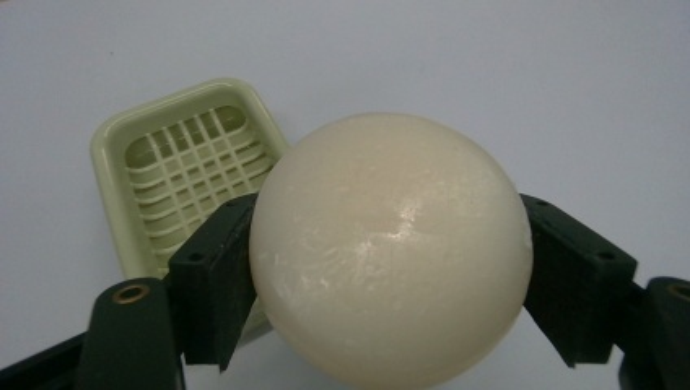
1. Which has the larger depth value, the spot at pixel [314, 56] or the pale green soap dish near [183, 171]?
The spot at pixel [314, 56]
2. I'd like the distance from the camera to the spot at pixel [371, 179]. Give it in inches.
2.7 inches
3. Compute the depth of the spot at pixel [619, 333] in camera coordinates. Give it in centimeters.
6.7 centimeters
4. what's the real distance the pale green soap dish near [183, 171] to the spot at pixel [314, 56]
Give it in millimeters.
122 millimeters
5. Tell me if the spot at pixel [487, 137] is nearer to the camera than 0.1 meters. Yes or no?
No
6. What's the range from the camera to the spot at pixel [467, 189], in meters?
0.069 meters
